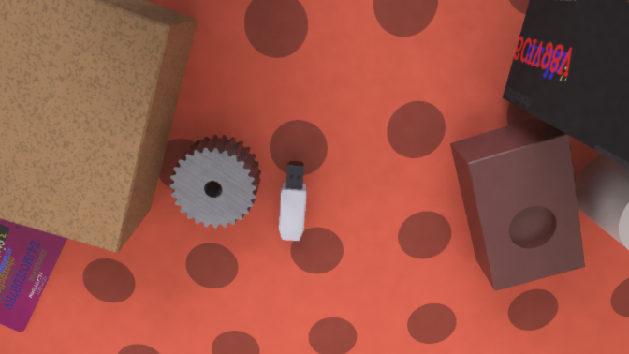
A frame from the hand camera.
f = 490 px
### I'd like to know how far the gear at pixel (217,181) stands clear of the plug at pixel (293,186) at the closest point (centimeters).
1.1

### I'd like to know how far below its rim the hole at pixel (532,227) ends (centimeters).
0.5

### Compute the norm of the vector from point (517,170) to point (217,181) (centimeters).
13.2

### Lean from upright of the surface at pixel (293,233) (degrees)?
78

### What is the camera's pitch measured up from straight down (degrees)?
20

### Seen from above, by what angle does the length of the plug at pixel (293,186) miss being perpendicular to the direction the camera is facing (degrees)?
85

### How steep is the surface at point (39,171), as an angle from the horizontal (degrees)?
0

